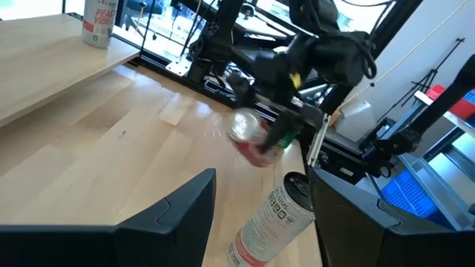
how far do the fingers have to go forward to get to the red Coca-Cola can near (248, 128)
Measure in millimetres. Tell me briefly.
=> The approach-axis offset between the TCP and the red Coca-Cola can near (248, 128) is 257 millimetres.
